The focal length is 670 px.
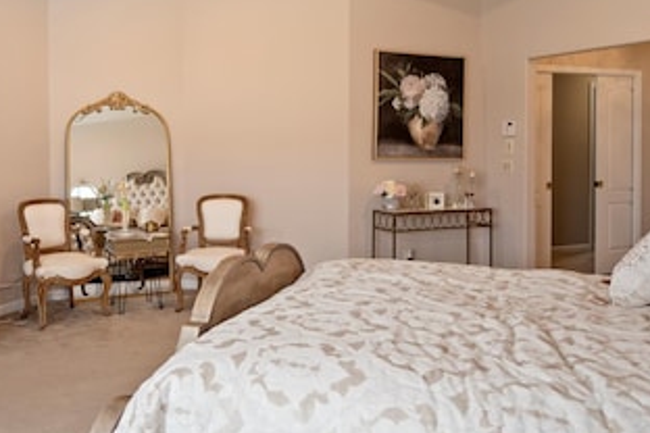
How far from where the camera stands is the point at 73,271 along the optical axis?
4813 mm

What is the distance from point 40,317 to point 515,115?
4.11 m

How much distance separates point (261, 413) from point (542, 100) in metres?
5.16

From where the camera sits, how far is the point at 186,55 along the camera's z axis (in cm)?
570

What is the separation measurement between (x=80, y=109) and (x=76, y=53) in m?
0.49

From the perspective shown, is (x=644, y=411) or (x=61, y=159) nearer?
(x=644, y=411)

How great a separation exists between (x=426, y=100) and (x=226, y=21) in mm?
1823

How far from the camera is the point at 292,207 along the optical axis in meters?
5.57

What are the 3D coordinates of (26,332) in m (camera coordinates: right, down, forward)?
(-2.15, 0.83, 4.67)

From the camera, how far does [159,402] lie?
1.86m

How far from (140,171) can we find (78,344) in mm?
1706

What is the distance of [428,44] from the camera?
18.7 ft

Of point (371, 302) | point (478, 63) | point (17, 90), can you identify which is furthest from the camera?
point (478, 63)

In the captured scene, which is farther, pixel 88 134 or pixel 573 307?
pixel 88 134

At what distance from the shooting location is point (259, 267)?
290cm

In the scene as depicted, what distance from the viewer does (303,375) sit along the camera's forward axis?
6.13ft

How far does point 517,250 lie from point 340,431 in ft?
14.4

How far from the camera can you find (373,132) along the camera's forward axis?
5.50 meters

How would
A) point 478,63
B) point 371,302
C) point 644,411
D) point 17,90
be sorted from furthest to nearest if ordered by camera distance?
1. point 478,63
2. point 17,90
3. point 371,302
4. point 644,411

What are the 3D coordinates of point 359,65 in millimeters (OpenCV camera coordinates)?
(262, -1217, 5344)

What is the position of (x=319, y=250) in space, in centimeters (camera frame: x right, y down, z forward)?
(-6, 26, 552)

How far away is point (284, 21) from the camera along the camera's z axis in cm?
541

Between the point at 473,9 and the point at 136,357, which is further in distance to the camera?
the point at 473,9
